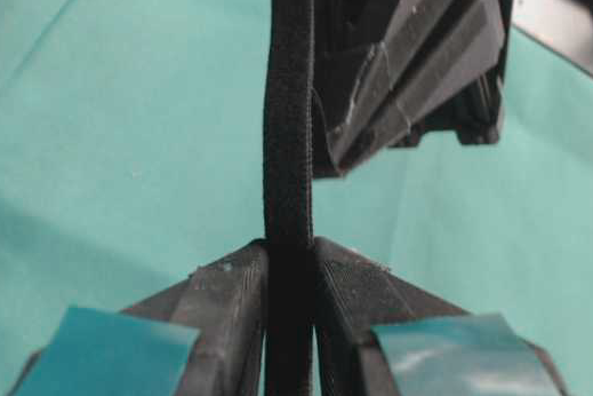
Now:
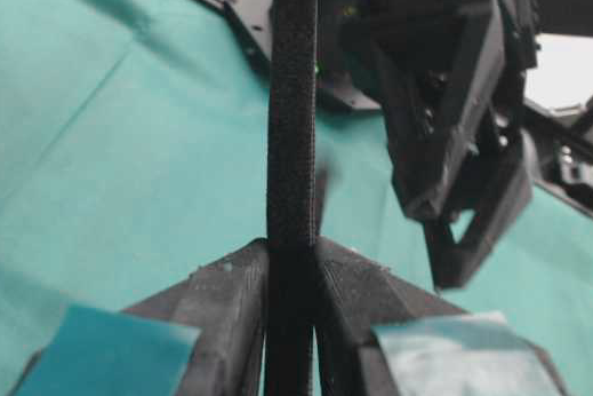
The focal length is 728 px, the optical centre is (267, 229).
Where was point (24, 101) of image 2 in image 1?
out of view
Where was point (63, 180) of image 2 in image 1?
[50, 87]
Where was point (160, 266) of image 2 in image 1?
[160, 187]
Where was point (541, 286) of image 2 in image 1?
[588, 196]
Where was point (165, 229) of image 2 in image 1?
[167, 143]
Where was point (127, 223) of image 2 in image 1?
[123, 137]
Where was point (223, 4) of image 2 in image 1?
out of view
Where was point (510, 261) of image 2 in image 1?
[556, 168]
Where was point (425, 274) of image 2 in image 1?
[460, 186]
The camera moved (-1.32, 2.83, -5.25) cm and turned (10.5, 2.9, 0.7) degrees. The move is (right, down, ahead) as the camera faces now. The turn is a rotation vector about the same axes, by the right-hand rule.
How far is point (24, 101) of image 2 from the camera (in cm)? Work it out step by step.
Match in image 1: out of view, so can't triangulate
Depth by eye ≈ 49.3 cm
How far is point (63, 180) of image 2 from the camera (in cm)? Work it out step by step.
Match in image 1: (50, 87)
Lens distortion: small
With the camera's turn undone = (50, 87) rotated by (-10.5, -2.9, -0.7) degrees = (13, 224)
Parallax in x = 13 - 63 = -50 px
Pixels from centre = 13 - 267 = -254 px
Depth = (focal length * move right - pixels from centre * move ahead) / parallax = (728 * (-1.32) - (-254) * (-5.25)) / (-50) = (-960.96 - 1333.5) / (-50) = -2294.46 / (-50) = 45.9 cm
